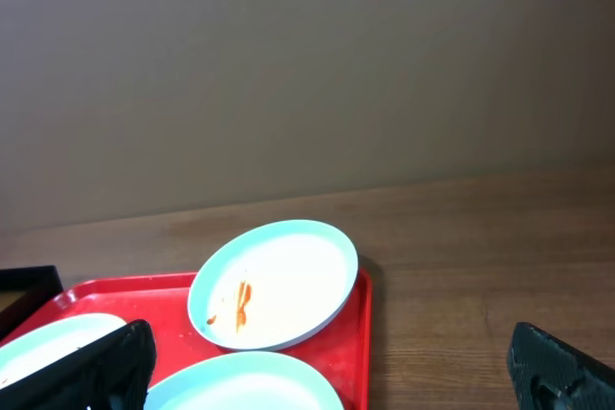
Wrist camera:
**Tell me which way, left or right, the TCP should go for the tray seen at 146,297.
[a] right
[b] left**
[b] left

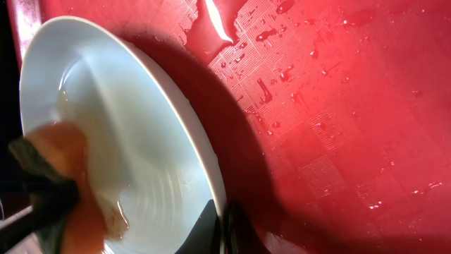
**Tell me which way, left or right, the TCP should go for the plate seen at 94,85.
[a] right
[b] left**
[b] left

